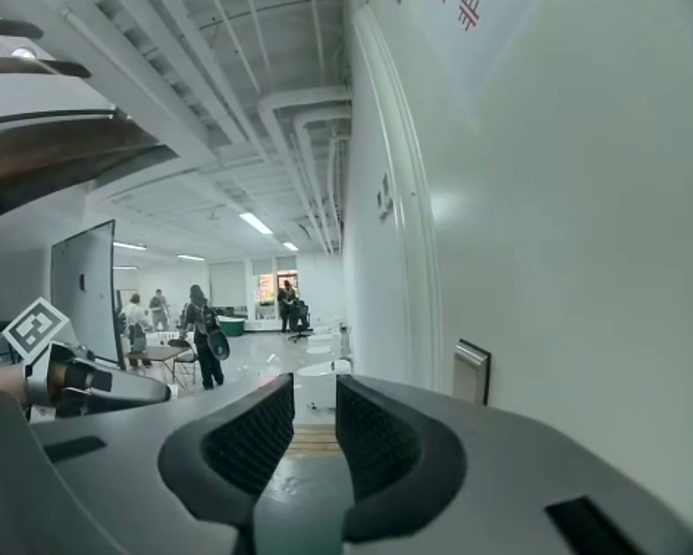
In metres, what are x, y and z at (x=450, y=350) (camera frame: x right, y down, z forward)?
(0.162, 0.112, 0.330)

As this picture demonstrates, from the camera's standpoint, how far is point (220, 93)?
35.62 inches

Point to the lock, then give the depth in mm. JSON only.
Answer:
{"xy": [472, 372], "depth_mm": 250}

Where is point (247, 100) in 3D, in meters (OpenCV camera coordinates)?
(-0.671, -1.272, 1.215)

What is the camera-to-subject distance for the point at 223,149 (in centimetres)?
148.5

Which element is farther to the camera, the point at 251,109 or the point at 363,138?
the point at 251,109

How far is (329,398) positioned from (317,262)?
2.67 metres

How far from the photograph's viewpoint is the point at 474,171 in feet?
0.74

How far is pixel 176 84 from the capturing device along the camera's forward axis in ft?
2.91

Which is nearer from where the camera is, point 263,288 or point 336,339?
point 336,339

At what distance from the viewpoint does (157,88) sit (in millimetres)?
765

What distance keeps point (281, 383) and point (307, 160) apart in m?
1.82

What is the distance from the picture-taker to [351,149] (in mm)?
1348

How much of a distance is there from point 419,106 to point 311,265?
4.23 meters

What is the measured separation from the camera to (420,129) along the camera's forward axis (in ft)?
1.12

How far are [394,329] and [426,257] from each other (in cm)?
36.6

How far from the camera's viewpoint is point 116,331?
35.20 inches

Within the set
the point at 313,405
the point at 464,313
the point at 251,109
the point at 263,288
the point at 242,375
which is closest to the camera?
the point at 464,313
